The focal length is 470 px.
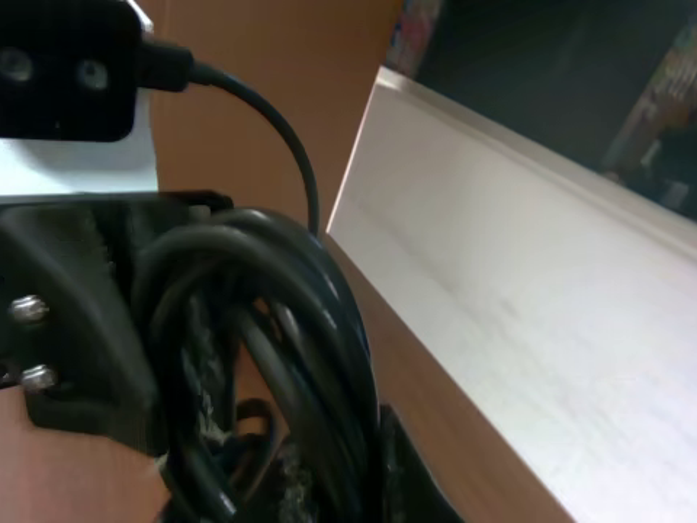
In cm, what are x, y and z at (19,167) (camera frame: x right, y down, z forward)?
(-10.0, -2.8, 14.4)

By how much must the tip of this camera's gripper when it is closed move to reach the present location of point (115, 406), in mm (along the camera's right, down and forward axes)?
(-53, -2, 10)

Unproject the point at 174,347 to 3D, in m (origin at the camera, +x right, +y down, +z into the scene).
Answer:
(-0.039, 0.019, 0.107)

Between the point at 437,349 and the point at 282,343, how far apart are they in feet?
2.553

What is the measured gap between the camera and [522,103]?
86.8 centimetres

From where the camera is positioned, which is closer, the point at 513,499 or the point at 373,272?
the point at 513,499

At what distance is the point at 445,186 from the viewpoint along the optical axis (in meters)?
0.816

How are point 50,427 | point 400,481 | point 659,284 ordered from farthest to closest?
point 659,284 > point 50,427 > point 400,481

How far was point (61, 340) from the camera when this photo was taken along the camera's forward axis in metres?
0.126

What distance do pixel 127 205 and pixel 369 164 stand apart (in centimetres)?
88.0

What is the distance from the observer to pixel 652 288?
53.3 centimetres

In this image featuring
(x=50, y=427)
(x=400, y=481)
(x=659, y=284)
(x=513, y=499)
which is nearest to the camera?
(x=400, y=481)

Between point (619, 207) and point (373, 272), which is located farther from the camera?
point (373, 272)

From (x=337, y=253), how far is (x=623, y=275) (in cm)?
62.2

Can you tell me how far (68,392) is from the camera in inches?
5.08

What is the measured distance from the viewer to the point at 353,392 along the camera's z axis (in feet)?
0.260

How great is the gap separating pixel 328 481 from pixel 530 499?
0.672 metres

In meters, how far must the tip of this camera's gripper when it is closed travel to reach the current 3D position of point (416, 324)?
0.798

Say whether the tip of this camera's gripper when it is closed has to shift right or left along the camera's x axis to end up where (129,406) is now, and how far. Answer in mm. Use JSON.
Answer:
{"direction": "left", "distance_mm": 47}

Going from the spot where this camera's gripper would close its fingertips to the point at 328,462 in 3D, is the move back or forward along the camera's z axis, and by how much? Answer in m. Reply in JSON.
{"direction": "back", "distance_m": 0.024}

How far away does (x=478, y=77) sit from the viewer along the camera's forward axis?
96.1 cm

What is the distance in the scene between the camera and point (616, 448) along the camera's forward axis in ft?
1.863

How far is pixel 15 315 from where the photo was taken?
0.413 feet

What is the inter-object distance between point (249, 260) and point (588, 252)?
609 mm

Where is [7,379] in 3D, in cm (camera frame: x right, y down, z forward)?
(-10.8, 3.8, 15.1)

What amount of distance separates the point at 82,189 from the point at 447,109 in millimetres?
752

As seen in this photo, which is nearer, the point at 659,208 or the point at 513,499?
the point at 659,208
